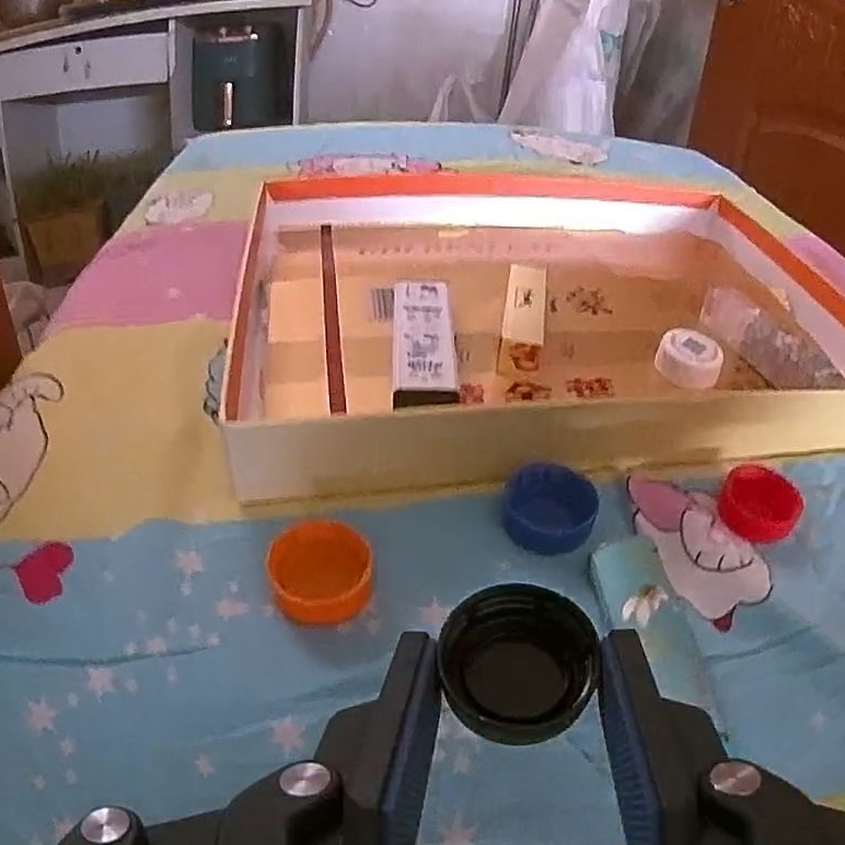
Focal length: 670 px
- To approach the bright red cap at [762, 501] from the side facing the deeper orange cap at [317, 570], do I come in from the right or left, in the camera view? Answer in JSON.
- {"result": "left"}
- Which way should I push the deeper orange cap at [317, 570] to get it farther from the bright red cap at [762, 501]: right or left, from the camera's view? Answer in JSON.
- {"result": "left"}
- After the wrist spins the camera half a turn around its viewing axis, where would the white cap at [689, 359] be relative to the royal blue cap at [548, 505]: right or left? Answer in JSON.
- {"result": "left"}
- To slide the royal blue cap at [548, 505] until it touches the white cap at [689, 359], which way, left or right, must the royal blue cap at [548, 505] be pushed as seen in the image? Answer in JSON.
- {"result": "right"}
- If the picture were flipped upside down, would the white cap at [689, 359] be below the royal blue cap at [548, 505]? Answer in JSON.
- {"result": "yes"}
